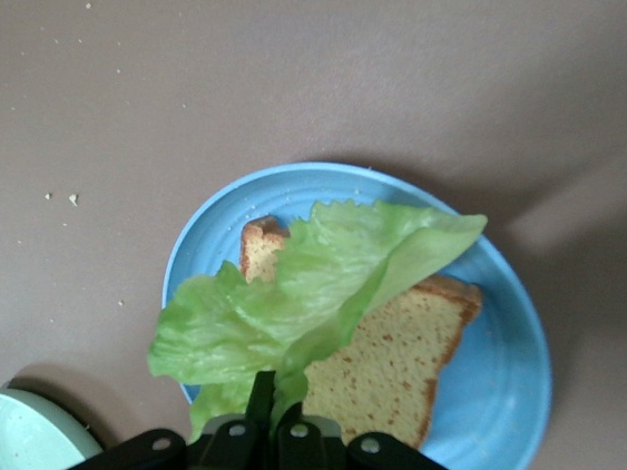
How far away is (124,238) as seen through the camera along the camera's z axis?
0.286 metres

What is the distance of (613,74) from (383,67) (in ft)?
0.296

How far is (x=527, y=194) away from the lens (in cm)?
19.0

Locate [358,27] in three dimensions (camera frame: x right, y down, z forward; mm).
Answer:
(20, -94, 197)

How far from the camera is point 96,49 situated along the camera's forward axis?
0.831ft

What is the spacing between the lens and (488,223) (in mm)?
199

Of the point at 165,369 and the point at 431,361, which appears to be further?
the point at 431,361

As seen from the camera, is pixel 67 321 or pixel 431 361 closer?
pixel 431 361

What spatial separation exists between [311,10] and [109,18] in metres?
0.124

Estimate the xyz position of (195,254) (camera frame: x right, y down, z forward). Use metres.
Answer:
(-0.066, 0.011, 0.242)

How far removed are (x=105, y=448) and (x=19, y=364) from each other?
10.8 centimetres

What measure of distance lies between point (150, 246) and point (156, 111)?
86 millimetres

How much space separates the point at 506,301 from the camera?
185mm

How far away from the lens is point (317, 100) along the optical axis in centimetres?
21.3

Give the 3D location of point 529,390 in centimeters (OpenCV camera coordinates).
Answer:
(9.6, 6.9, 18.9)

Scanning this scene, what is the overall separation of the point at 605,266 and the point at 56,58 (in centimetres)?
32.3

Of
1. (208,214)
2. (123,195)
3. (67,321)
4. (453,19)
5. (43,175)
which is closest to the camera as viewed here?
(453,19)

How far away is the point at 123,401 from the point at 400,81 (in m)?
0.309

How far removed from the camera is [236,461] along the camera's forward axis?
103 mm

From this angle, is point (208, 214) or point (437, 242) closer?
point (437, 242)

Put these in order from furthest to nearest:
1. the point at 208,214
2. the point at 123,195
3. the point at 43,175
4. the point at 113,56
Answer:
1. the point at 43,175
2. the point at 123,195
3. the point at 113,56
4. the point at 208,214

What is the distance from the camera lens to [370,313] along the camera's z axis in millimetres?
195

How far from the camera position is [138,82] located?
0.248 meters
